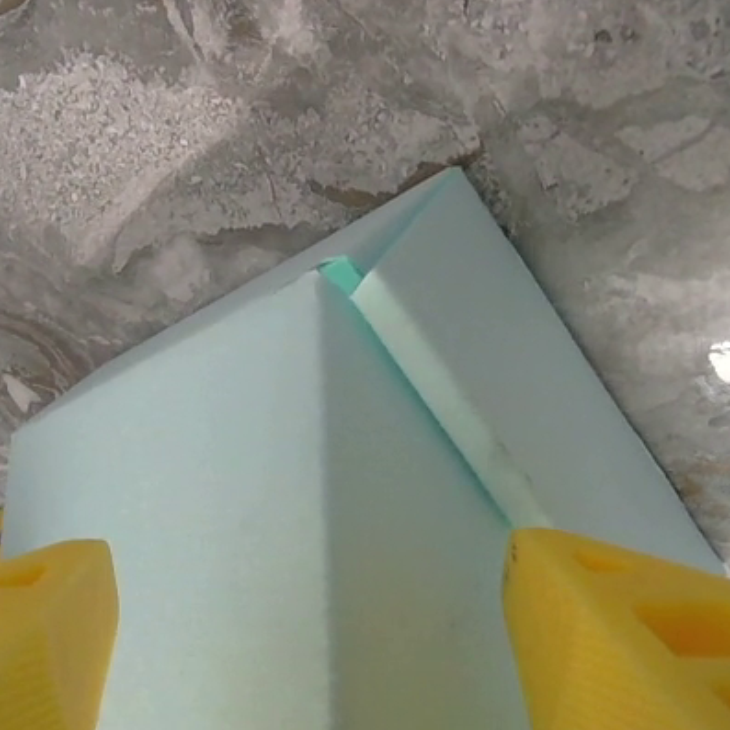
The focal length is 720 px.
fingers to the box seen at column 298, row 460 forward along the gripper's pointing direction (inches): 0.5
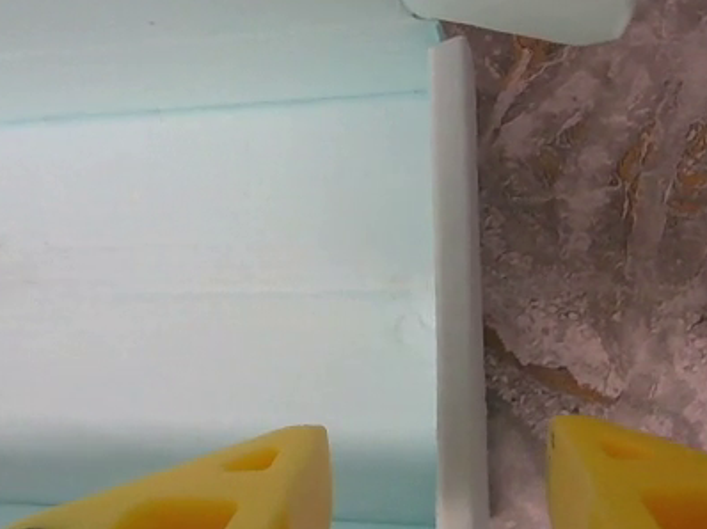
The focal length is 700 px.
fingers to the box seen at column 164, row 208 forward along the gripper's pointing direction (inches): 3.4
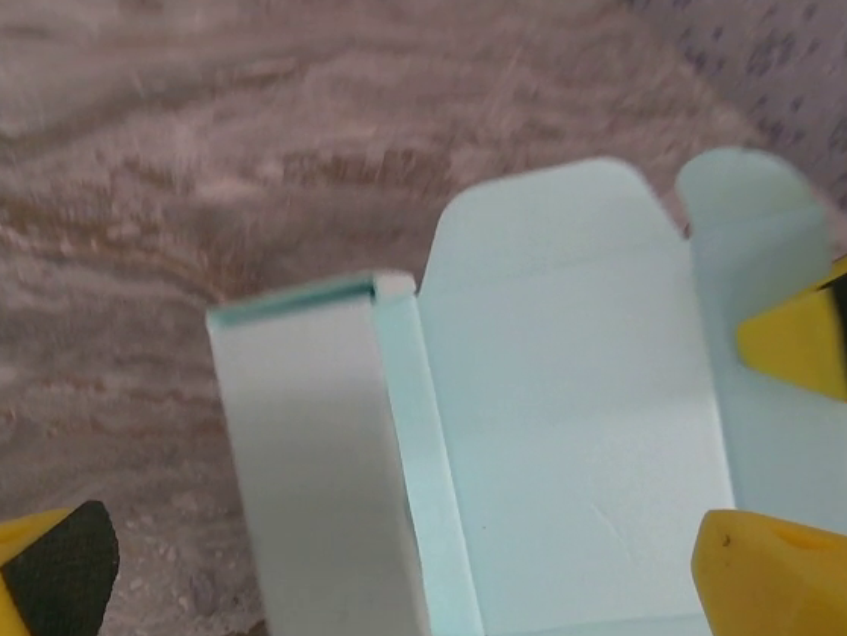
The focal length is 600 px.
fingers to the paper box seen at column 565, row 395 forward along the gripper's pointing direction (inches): 4.6
